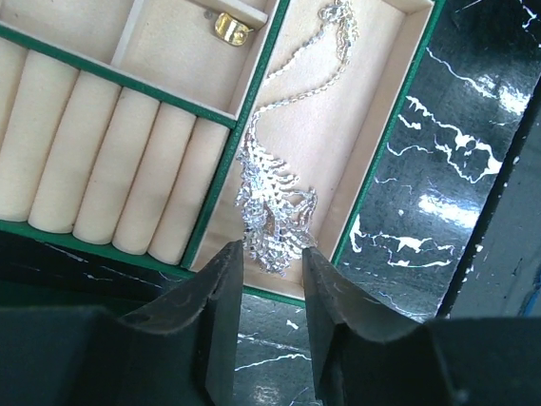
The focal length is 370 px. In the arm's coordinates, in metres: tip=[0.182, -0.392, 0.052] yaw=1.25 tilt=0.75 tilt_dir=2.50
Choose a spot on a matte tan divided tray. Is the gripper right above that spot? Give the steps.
Matte tan divided tray: at (114, 104)
Where the gripper would land: (262, 242)
Error right in the picture: about -0.059 m
Error up in the picture: about 0.058 m
Picture right, in the arm's axes = (cos(yaw), sin(yaw)) = (cos(1.25), sin(1.25)) = (0.315, 0.949)
Picture up, in the arm's axes = (-sin(yaw), cos(yaw)) = (-0.949, 0.315)
Move = error right * picture right + error up * picture up = -0.059 * (0.315, 0.949) + 0.058 * (-0.949, 0.315) = (-0.074, -0.038) m
New position = tip + move = (0.182, -0.392) + (-0.074, -0.038) = (0.108, -0.430) m
Distance to move = sqrt((-0.074)^2 + (-0.038)^2) = 0.083 m
Lined up (within 0.02 m)? 0.083 >= 0.02, so no
